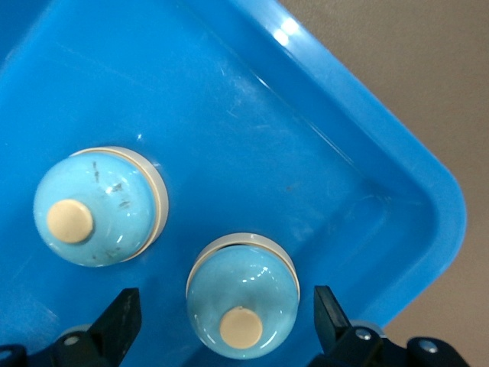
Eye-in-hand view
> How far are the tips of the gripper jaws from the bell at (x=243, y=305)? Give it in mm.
23
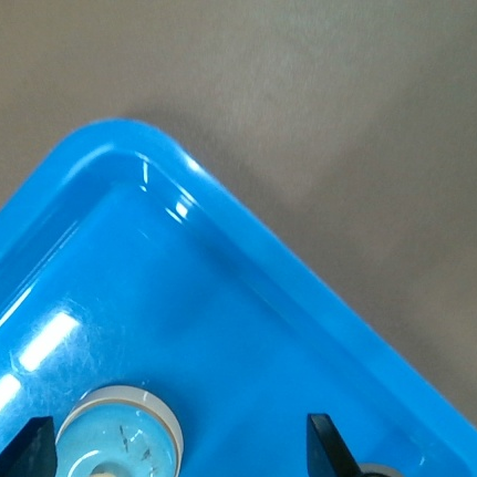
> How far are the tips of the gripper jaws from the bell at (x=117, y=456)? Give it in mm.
49
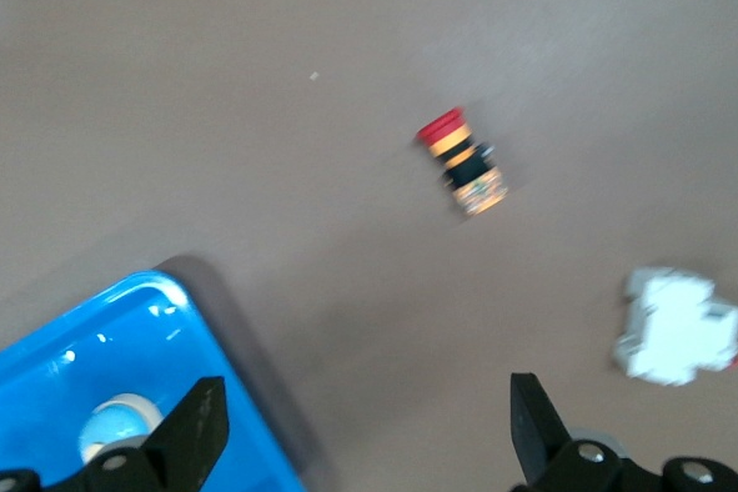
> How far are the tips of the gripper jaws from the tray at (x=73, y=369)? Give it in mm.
402
